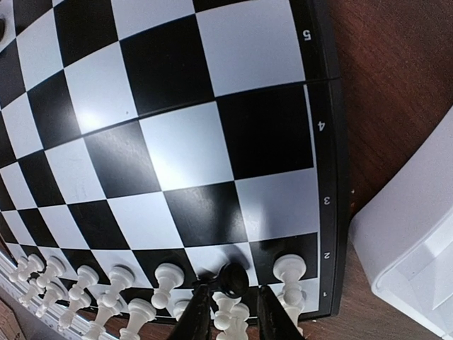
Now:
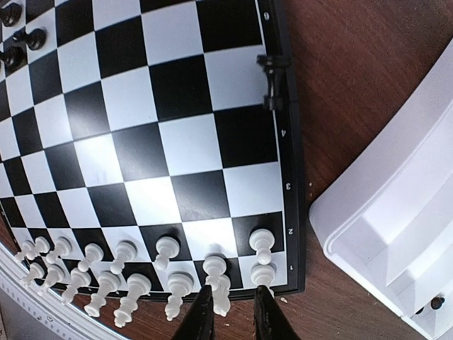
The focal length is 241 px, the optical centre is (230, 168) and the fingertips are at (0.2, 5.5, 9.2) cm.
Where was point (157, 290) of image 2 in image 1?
[163, 315]
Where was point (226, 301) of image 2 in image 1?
[243, 336]
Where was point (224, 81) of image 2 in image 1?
[228, 53]
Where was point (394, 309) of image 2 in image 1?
[434, 330]
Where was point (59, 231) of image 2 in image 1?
[49, 250]
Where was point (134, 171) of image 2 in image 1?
[116, 185]
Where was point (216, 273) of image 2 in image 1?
[229, 305]
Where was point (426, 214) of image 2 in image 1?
out of view
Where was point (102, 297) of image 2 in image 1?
[101, 325]
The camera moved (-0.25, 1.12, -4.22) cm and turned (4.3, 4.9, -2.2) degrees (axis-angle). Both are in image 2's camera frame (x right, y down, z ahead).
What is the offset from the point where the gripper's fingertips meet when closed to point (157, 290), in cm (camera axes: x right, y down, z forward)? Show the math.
In image 1: (163, 315)
Lens distortion: too large to triangulate
Depth by eye ≈ 16.9 cm
Right of the camera ≈ -5.8 cm
Down from the camera ≈ 9.7 cm
From the fingertips = (right, down, depth) - fingertips = (-5.8, 9.7, 16.9) - (0.2, 5.5, 9.2) = (-6.0, 4.2, 7.7) cm
Is that point where the fingertips would close? no
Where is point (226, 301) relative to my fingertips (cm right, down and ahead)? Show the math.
In image 1: (243, 336)
Lens distortion: too large to triangulate
Depth by eye ≈ 14.2 cm
Right of the camera ≈ -0.3 cm
Down from the camera ≈ 8.8 cm
From the fingertips = (right, down, depth) - fingertips = (-0.3, 8.8, 14.2) - (0.2, 5.5, 9.2) = (-0.5, 3.3, 5.0) cm
Is that point where the fingertips would close? no
